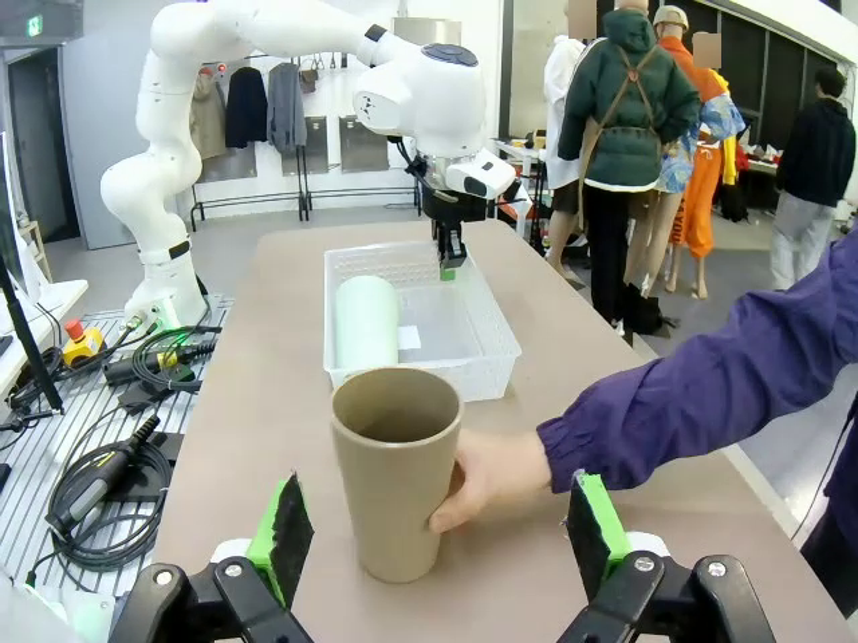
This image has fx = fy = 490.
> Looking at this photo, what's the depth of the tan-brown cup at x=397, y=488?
Around 29.5 centimetres.
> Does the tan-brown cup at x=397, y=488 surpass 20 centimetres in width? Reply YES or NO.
NO
